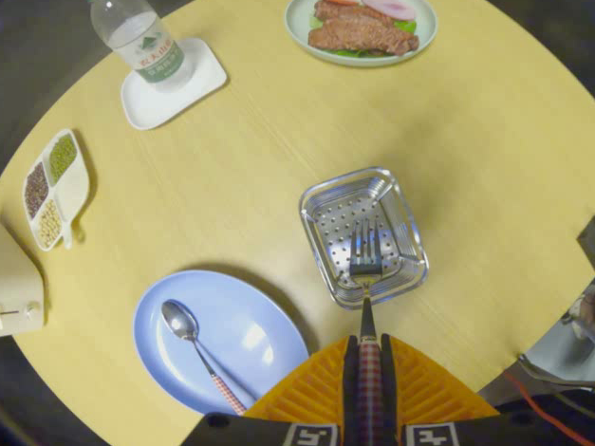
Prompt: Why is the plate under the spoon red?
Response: The plate under the spoon is actually blue, not red.

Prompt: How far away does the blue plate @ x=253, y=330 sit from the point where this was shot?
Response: Depth: 31.0 centimeters.

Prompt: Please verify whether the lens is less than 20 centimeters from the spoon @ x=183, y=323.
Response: nope

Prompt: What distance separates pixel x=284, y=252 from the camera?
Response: I'd estimate 32.2 centimeters.

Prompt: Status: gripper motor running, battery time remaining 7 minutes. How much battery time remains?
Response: There are 7 minutes of battery time remaining.

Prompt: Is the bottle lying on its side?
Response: No, it's upright.

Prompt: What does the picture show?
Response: A gripper holds a fork over a small metal basket on a yellow table, with a spoon on a blue plate, a bottle and a plate of food around it.

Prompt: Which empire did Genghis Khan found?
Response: The Mongol Empire

